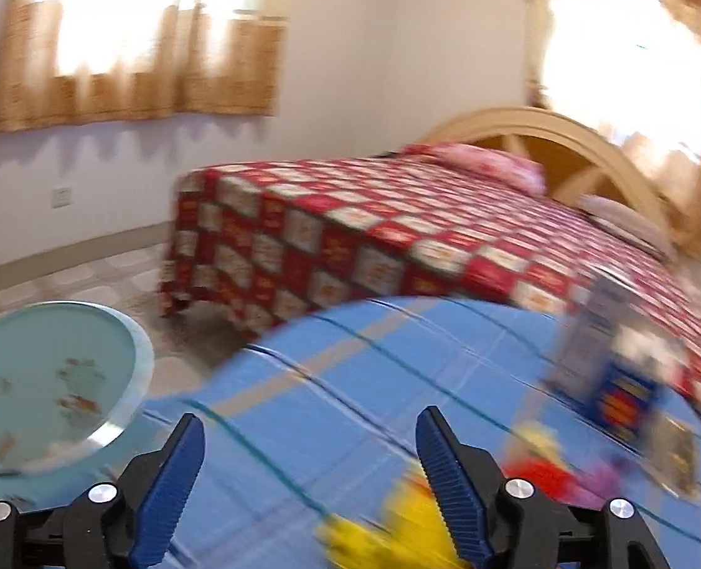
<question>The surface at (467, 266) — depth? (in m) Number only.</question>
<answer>0.639</answer>
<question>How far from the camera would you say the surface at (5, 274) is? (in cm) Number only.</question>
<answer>117.4</answer>
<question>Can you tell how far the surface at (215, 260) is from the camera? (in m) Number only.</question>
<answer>1.032</answer>
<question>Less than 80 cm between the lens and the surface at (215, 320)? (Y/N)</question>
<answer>N</answer>
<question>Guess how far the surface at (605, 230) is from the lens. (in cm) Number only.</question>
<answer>172.8</answer>
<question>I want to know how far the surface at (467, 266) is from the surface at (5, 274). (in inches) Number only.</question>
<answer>69.9</answer>
